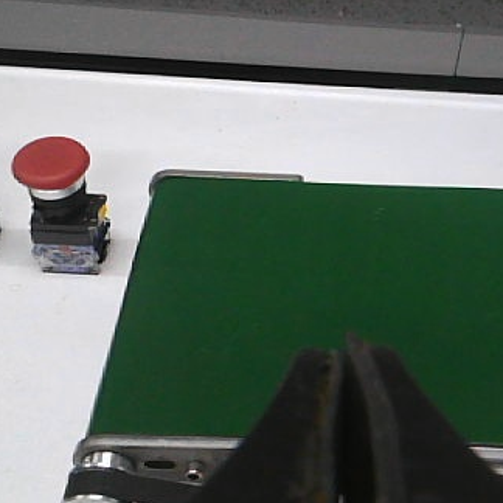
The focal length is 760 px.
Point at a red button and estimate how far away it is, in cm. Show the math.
Position in the image: (50, 163)
Endpoints: (13, 163), (89, 163)
Apparent size = 89 - 13 = 76 px
Physical size ≈ 3.8 cm
Depth = focal length × physical size / apparent size = 760 × 3.8 / 76 = 38.0 cm
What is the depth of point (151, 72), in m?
0.59
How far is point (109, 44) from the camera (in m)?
0.57
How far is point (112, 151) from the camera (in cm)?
52.0
